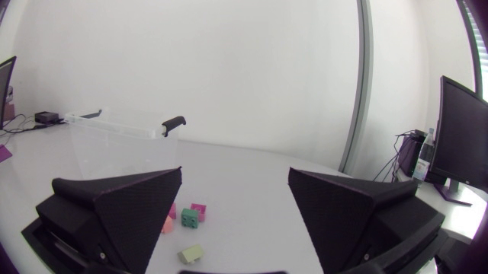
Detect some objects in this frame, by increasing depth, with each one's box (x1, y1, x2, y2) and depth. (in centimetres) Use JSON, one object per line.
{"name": "light green toy block", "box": [178, 244, 204, 264], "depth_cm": 18.9}
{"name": "pink toy block", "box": [162, 216, 173, 234], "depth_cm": 25.0}
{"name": "clear plastic box", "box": [65, 107, 186, 180], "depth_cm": 27.1}
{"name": "teal toy block", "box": [181, 209, 199, 228], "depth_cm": 27.6}
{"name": "pink toy block", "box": [191, 203, 206, 222], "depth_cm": 31.8}

